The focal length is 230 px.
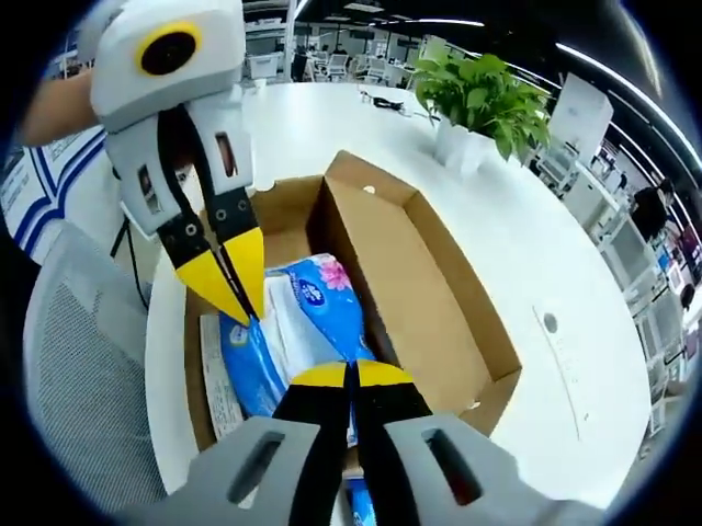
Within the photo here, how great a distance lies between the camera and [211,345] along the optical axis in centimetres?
15.8

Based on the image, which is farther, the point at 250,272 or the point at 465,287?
the point at 465,287

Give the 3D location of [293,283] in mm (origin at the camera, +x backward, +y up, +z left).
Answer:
(-147, -15, 38)

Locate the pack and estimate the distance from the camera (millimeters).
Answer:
[313, 319], 133 millimeters

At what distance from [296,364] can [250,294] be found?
0.047 metres

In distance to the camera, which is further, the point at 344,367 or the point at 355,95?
the point at 355,95

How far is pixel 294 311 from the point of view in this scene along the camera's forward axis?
13.5 cm

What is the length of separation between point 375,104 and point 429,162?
526 millimetres

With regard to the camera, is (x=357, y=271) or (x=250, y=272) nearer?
(x=250, y=272)

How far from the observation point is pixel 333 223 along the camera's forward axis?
251 millimetres

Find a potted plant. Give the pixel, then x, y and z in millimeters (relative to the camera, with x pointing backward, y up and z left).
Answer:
[483, 103], at (-317, 304, -254)

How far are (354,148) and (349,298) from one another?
478 mm

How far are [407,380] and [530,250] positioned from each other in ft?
1.546

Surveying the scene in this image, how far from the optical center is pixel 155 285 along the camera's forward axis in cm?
24.4

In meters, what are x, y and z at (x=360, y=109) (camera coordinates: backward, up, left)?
(-0.781, 0.605, -0.033)

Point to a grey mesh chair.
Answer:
(88, 361)

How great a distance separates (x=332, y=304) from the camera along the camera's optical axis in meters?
0.150

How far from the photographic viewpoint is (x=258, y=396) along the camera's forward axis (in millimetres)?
109

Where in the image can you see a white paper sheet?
(221, 379)

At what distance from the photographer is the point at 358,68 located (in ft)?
14.032

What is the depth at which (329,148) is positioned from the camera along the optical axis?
1.695 ft
